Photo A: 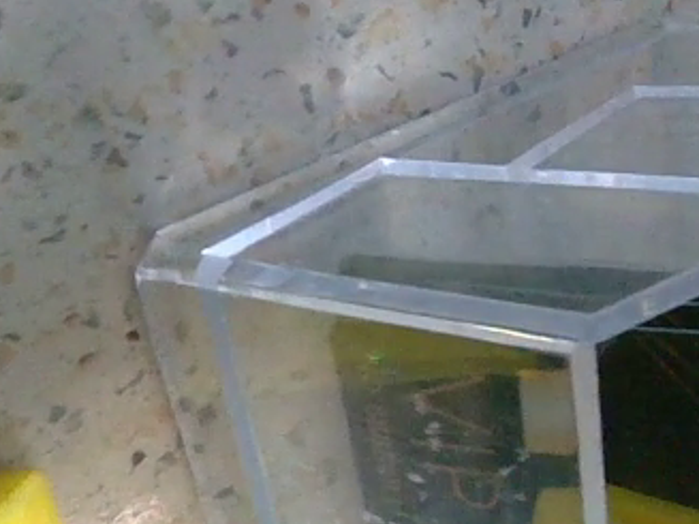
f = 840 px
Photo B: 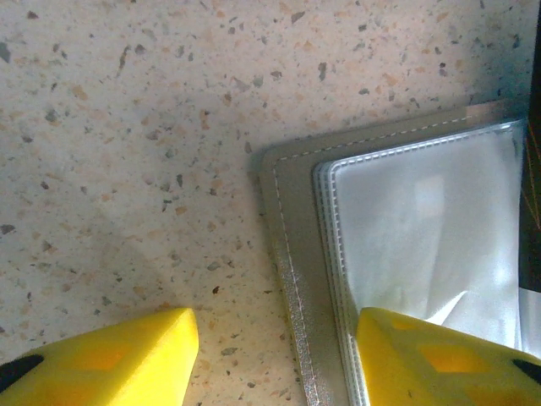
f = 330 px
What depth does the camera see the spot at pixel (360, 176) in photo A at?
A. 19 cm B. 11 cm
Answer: B. 11 cm
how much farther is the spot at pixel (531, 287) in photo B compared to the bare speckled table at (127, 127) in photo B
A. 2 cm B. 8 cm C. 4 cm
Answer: A. 2 cm
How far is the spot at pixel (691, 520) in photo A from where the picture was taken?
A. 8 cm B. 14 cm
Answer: A. 8 cm
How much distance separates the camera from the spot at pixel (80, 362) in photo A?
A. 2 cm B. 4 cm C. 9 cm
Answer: C. 9 cm
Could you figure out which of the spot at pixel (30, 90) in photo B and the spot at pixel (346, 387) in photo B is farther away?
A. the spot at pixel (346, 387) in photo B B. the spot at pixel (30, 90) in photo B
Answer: A. the spot at pixel (346, 387) in photo B
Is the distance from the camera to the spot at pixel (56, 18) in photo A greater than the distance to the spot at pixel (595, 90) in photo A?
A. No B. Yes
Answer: A. No
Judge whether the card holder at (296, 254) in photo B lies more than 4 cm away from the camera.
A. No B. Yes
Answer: B. Yes
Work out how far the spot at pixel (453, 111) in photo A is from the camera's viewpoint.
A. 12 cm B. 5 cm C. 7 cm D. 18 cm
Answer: A. 12 cm
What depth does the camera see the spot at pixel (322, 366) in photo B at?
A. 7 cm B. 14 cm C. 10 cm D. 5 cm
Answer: C. 10 cm
